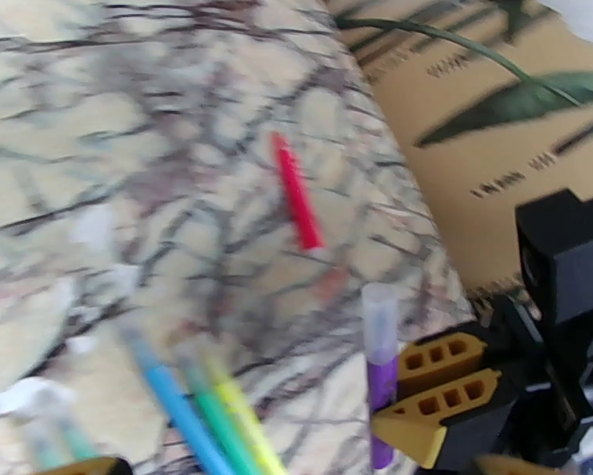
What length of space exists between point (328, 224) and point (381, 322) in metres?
0.301

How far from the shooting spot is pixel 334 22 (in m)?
0.772

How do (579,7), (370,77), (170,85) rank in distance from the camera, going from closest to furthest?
(170,85)
(579,7)
(370,77)

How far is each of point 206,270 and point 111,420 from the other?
0.440ft

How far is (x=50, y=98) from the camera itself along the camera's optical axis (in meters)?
0.307

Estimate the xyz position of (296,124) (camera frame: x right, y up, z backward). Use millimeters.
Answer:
(-1, 117, -535)

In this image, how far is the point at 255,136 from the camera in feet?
1.540

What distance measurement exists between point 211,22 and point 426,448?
0.427 metres

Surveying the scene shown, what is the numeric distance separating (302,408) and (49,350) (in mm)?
207

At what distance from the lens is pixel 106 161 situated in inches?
13.00

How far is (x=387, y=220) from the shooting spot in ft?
2.033

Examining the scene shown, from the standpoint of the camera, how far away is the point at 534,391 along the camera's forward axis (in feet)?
0.739

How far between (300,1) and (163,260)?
1.539 feet

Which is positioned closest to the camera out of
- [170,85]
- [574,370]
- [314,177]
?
[574,370]

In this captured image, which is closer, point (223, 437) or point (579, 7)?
point (223, 437)

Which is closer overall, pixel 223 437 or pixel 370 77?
pixel 223 437

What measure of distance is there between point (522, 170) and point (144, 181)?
1.852 ft

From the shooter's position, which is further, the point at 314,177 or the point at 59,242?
the point at 314,177

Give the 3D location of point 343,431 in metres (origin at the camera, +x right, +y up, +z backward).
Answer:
(0.040, -0.164, -0.420)

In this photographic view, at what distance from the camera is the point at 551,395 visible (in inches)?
8.89

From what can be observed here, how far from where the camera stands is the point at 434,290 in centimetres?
65.3

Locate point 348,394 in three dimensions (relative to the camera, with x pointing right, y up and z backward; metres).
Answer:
(0.045, -0.137, -0.444)

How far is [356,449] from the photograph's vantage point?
0.425 meters
